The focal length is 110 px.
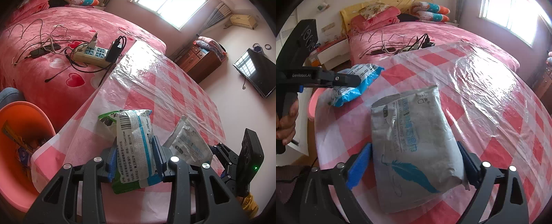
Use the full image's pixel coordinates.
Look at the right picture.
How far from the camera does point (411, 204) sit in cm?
6.5

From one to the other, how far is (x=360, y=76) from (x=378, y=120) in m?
0.078

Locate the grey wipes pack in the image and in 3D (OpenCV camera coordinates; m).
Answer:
[414, 146], at (-0.001, 0.027, 0.087)

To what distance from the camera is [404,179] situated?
7.4cm

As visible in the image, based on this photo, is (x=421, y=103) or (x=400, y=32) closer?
(x=421, y=103)

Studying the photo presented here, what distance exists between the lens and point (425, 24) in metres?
1.061

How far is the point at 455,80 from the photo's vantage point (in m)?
0.184

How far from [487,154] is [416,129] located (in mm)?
100

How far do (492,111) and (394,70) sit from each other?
0.198 meters

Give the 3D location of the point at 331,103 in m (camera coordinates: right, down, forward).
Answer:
(-0.123, -0.016, 0.122)

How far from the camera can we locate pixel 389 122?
0.364 feet

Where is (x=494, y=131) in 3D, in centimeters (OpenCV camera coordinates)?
(11.9, 2.6, 12.5)

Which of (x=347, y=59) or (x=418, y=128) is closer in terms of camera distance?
(x=418, y=128)

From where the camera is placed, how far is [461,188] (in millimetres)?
86

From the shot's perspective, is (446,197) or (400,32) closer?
(446,197)

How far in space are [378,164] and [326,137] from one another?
0.101m

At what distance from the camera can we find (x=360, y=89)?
0.458 ft

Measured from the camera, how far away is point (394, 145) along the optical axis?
0.302ft
